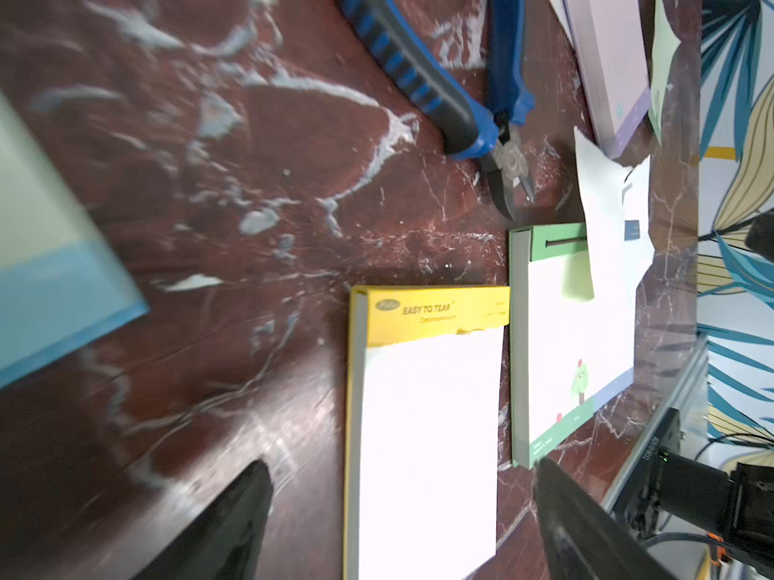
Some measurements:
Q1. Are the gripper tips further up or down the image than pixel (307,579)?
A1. Up

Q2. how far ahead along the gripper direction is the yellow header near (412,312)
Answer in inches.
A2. 2.2 inches

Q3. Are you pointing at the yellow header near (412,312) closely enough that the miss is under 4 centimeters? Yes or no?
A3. Yes

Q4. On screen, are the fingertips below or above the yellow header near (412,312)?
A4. Below

